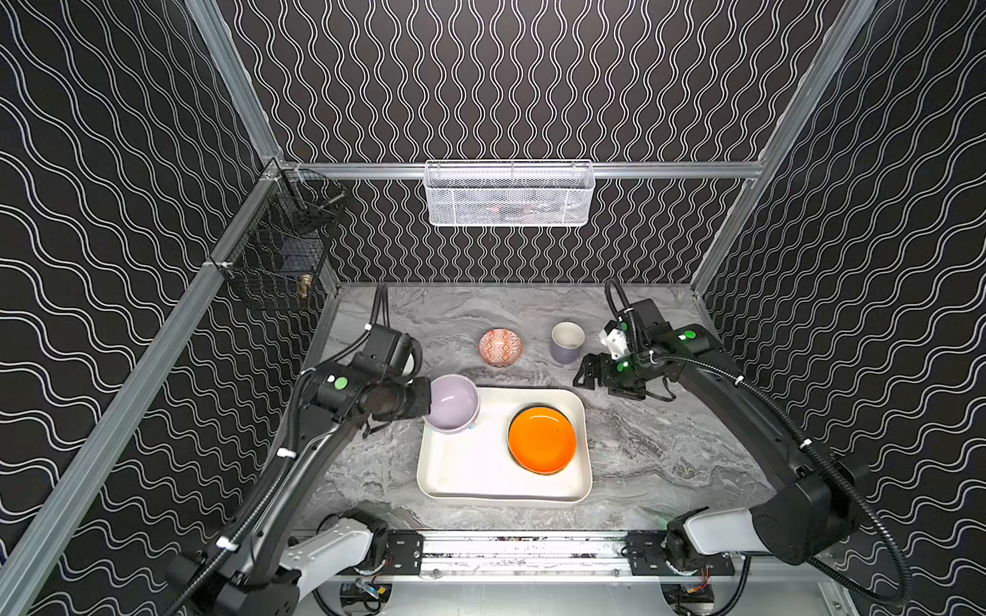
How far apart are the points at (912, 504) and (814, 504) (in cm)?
39.3
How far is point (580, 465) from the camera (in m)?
0.863
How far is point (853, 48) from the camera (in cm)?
73.5
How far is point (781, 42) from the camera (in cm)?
76.2
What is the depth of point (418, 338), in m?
1.099
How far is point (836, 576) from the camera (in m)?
0.436
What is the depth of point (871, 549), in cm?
66.7
